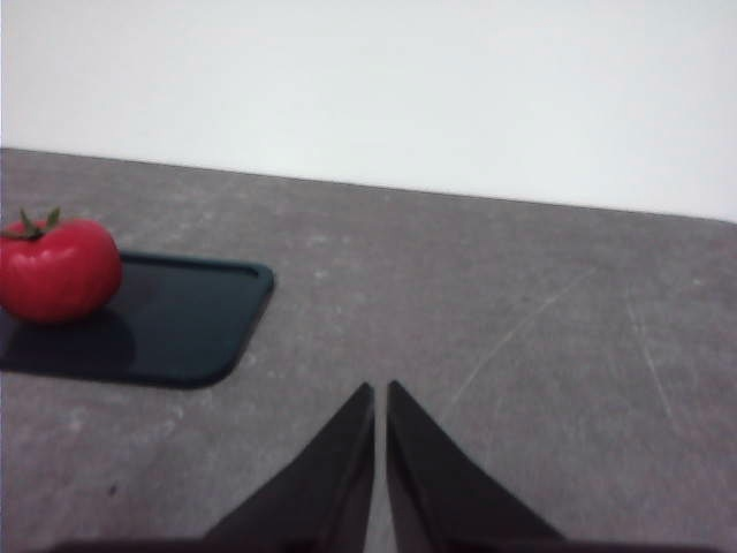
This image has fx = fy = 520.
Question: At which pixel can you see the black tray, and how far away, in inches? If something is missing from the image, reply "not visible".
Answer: 174,328, 15 inches

